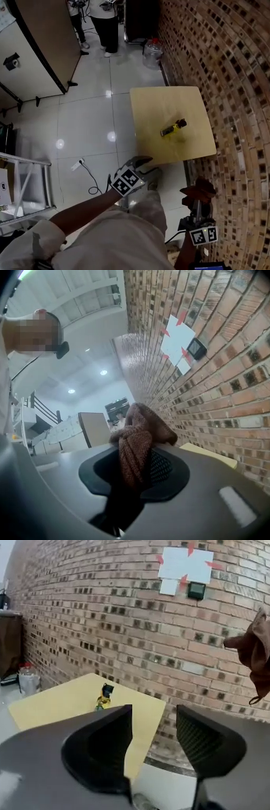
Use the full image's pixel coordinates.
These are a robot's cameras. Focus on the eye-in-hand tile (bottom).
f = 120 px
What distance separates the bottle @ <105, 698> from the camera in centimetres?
~47.3 cm.
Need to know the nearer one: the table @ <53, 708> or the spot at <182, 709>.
The spot at <182, 709>.
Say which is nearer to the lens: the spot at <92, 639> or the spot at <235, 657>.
The spot at <235, 657>.
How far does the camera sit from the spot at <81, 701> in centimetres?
~62.5 cm.
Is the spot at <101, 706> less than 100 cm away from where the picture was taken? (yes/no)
Yes.
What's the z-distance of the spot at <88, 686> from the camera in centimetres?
~76.9 cm.
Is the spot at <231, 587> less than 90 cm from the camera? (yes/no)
Yes.
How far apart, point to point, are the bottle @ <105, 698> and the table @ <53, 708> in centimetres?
~29.4 cm.
